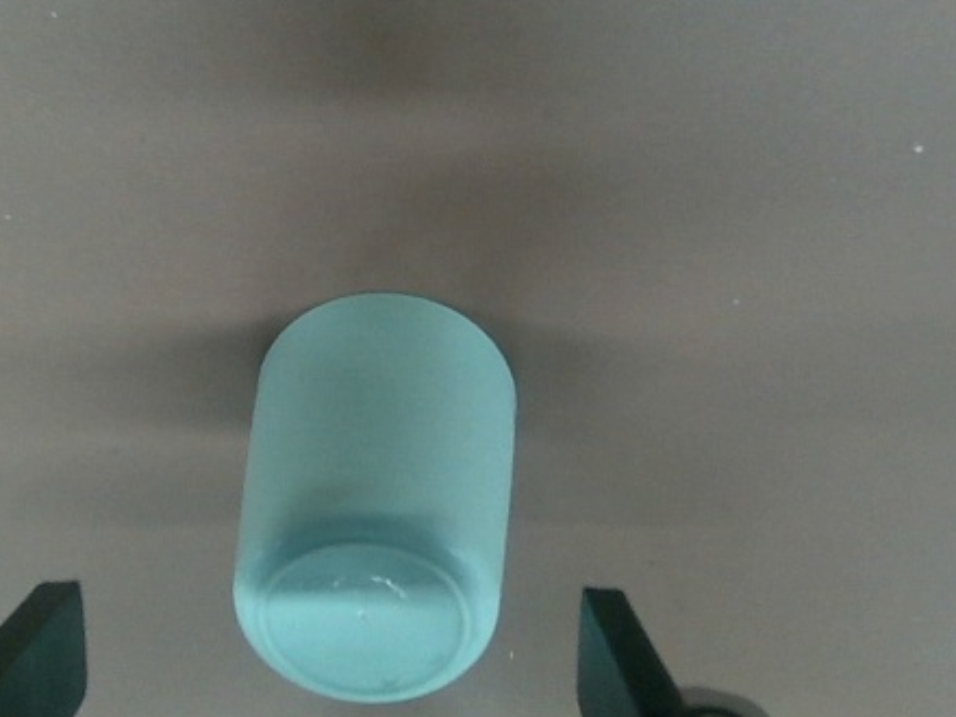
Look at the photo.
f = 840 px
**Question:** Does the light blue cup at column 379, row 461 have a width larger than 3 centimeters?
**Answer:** Yes.

